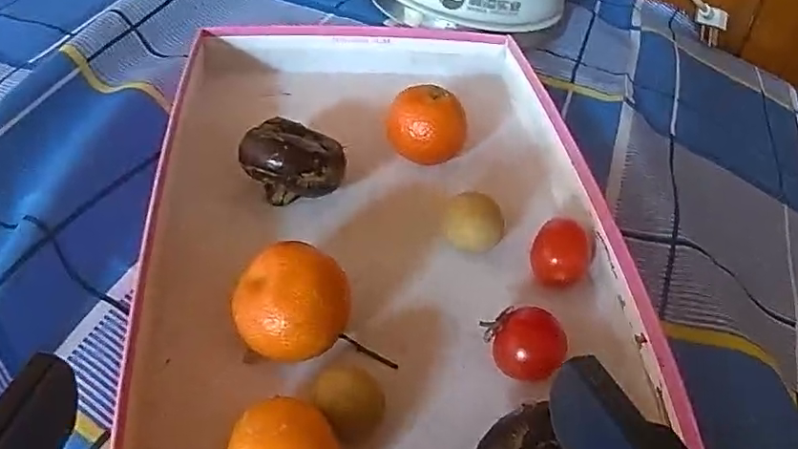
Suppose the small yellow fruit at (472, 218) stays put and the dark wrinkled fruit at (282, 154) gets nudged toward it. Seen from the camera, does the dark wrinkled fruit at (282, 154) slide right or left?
Right

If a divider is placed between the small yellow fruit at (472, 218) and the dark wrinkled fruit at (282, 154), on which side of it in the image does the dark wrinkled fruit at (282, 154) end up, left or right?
Left

